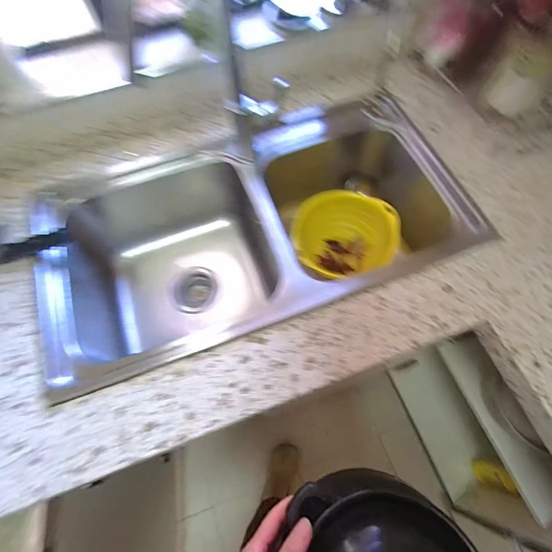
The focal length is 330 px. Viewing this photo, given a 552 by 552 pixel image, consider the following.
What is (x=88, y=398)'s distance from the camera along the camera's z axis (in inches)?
18.78

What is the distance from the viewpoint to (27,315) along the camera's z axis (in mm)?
520

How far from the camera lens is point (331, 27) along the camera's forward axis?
0.666 meters

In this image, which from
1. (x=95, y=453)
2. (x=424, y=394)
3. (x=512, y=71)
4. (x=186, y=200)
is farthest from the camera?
(x=424, y=394)

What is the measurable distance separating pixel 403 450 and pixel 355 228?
783 millimetres

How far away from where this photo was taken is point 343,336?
49.8 centimetres

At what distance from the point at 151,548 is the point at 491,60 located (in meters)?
1.307

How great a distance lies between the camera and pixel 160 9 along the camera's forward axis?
1.819ft

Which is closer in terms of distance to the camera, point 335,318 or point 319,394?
point 335,318

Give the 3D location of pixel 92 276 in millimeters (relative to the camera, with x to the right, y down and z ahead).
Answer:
(-369, 2, 665)

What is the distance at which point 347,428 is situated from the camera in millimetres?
1154

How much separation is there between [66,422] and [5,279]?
0.266 m

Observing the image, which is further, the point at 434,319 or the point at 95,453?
the point at 434,319

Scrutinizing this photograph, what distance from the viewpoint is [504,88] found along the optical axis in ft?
1.943

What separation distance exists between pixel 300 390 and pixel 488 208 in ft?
1.486

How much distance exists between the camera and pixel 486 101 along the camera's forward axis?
625 millimetres

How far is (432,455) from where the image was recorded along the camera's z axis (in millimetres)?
1024

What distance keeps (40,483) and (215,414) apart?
0.789 feet

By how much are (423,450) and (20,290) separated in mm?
1153

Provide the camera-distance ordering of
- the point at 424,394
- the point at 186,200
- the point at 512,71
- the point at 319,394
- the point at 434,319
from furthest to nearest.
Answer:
the point at 319,394 > the point at 424,394 > the point at 186,200 > the point at 512,71 > the point at 434,319

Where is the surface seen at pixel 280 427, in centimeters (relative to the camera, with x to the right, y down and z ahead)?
(1.5, 54.0, 117.6)

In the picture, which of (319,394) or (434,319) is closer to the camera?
(434,319)

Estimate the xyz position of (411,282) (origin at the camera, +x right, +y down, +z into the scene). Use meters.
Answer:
(0.217, 0.010, 0.529)
